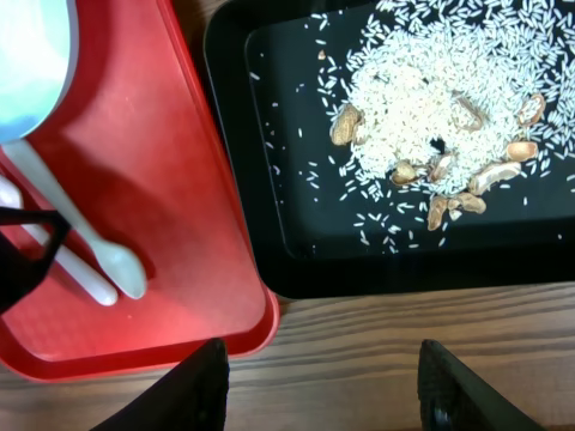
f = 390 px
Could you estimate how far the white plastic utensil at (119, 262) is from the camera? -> approximately 31.2cm
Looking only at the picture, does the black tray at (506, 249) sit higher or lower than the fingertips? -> higher
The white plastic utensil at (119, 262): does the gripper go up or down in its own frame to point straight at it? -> down
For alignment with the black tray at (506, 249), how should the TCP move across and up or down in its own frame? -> 12.6cm right; 6.1cm down
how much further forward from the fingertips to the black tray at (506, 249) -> approximately 16.2cm
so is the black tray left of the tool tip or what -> no
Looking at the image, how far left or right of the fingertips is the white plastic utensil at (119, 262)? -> 16.5cm left
